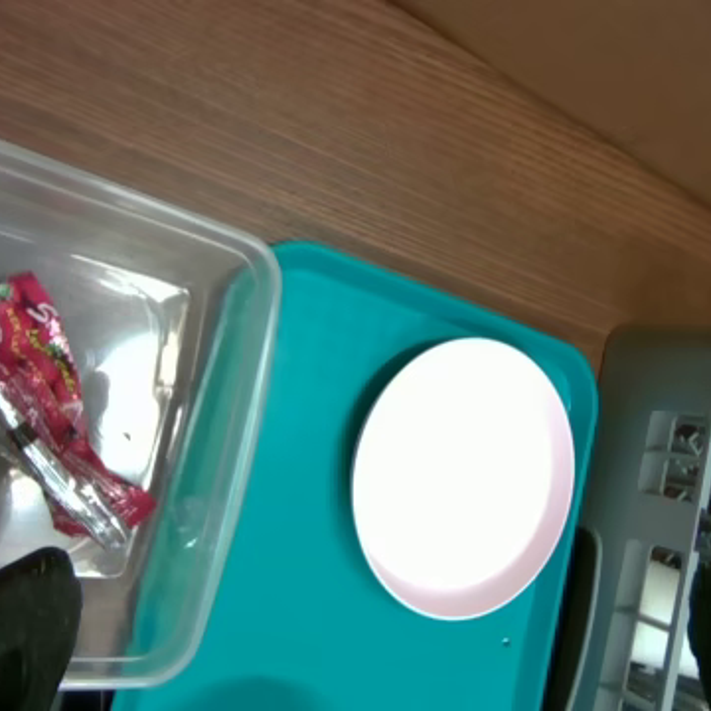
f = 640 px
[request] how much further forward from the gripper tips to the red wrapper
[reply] 19.3 cm
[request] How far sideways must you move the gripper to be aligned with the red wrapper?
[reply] left by 17.3 cm
